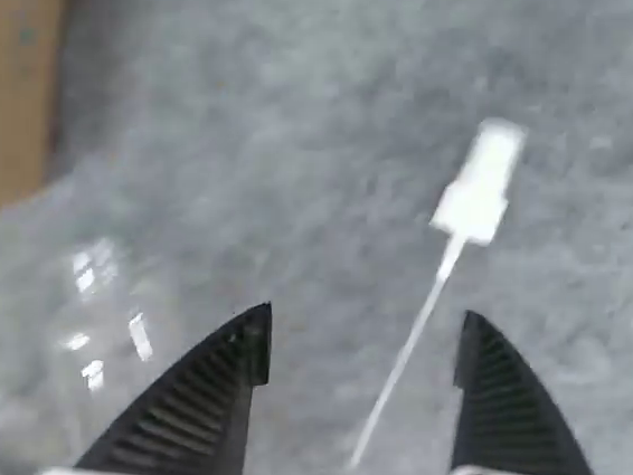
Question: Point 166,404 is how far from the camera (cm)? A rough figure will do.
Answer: 10 cm

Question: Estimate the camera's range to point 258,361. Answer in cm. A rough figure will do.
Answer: 12 cm

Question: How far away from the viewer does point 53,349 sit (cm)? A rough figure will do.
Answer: 19 cm

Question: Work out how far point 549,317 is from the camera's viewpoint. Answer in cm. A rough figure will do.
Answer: 21 cm

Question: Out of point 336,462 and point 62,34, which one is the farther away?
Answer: point 336,462

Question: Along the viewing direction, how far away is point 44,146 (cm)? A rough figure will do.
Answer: 17 cm

